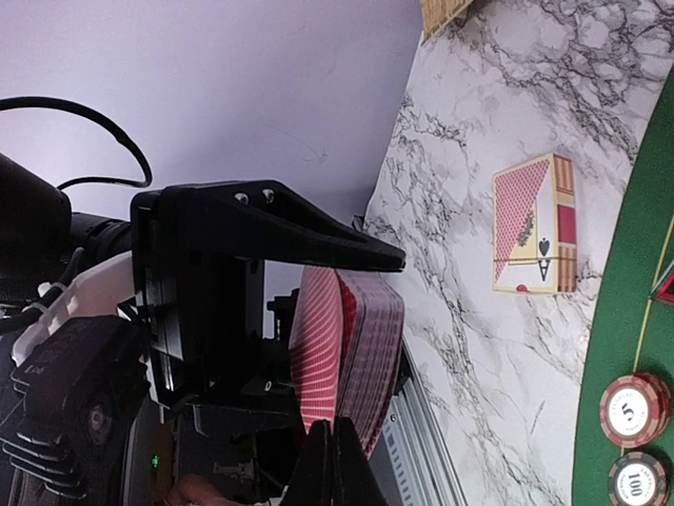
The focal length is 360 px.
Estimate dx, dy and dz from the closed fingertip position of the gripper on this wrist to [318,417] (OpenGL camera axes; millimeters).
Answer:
(-4, -4, -19)

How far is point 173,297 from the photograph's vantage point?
0.418ft

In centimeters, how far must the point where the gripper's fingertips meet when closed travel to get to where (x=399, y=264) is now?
6.1

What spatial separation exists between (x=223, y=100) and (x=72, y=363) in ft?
1.591

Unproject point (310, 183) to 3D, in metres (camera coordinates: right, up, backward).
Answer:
(-0.030, 0.110, -0.596)

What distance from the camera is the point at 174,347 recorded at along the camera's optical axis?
13.3 cm

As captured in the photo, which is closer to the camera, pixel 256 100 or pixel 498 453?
pixel 498 453

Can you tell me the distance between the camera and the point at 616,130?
0.165 metres

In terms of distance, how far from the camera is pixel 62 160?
0.489 m

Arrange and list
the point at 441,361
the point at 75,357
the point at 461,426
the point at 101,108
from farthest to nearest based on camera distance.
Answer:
the point at 101,108
the point at 441,361
the point at 461,426
the point at 75,357

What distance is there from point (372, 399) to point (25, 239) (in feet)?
0.521

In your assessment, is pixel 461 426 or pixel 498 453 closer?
pixel 498 453

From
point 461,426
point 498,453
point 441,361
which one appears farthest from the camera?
point 441,361

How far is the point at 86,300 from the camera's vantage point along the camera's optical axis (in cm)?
10.7

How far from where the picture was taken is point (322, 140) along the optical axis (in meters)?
0.546

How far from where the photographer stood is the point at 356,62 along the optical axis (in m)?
0.470

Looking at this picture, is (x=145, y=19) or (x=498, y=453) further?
(x=145, y=19)

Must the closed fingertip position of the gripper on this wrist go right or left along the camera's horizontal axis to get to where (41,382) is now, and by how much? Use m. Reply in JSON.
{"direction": "left", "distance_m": 0.068}

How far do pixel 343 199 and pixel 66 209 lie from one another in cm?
50.0

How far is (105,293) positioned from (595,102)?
28.7 centimetres

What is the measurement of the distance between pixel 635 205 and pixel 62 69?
2.163 ft

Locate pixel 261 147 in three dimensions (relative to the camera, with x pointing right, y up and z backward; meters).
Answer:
(-0.103, 0.160, -0.541)

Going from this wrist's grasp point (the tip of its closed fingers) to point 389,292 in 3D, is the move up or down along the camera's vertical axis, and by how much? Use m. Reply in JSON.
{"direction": "up", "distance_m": 0.040}

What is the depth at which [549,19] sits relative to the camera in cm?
20.8

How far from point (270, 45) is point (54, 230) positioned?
1.326ft

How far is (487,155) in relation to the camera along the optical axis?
29.6 cm

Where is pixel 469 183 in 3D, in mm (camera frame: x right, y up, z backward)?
(133, 63, -322)
